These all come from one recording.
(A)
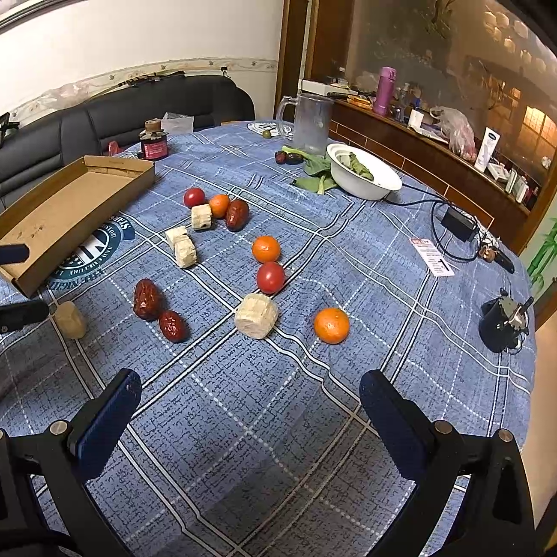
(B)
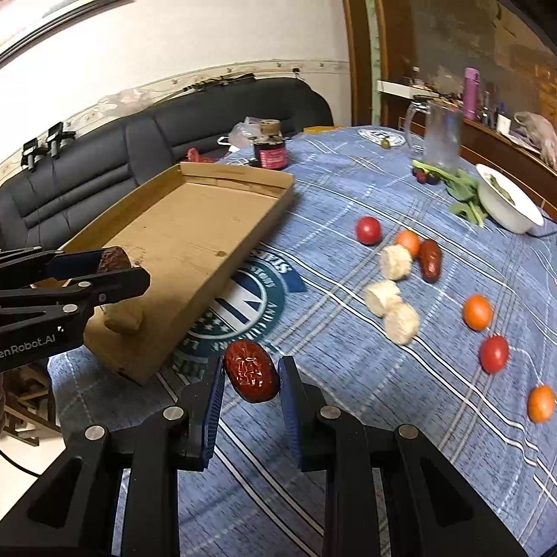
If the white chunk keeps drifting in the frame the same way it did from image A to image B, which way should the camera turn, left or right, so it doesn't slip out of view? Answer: Right.
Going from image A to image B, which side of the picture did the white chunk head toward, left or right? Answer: Right.
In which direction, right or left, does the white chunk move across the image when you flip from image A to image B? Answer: Right.
